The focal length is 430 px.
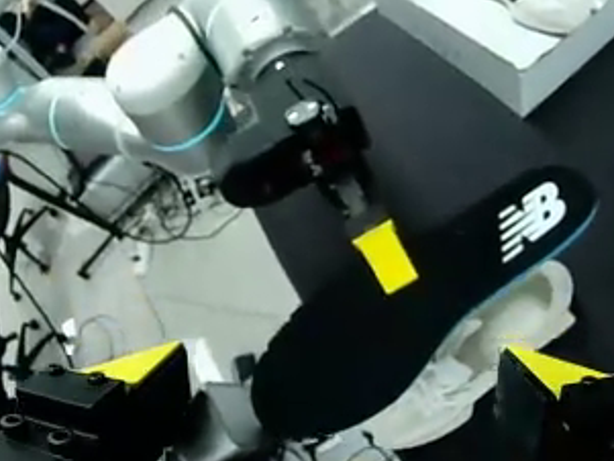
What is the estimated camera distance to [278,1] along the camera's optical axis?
319 millimetres

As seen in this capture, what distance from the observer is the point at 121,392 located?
79 mm

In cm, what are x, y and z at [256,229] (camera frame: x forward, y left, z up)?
(166.5, 19.8, 0.3)

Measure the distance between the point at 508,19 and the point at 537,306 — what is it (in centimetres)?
49.2

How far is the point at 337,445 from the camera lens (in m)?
1.122

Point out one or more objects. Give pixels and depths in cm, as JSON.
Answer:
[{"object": "insole", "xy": [425, 292], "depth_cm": 24.6}]

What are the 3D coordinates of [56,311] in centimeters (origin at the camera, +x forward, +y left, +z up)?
(216.6, 145.2, -48.2)

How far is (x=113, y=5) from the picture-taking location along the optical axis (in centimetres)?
294.3

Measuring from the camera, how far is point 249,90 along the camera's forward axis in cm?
30.6

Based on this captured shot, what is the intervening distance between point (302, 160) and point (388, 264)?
9.6cm

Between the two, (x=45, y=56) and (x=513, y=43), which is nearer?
(x=513, y=43)

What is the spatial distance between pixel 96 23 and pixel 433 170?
3.903m

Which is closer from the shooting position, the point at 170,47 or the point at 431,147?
the point at 170,47

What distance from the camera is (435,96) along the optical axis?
0.624 meters

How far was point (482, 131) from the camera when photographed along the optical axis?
56.8 cm

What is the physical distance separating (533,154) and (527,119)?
0.188 ft

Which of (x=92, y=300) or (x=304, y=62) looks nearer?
(x=304, y=62)

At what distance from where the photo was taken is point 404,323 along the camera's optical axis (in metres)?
0.246
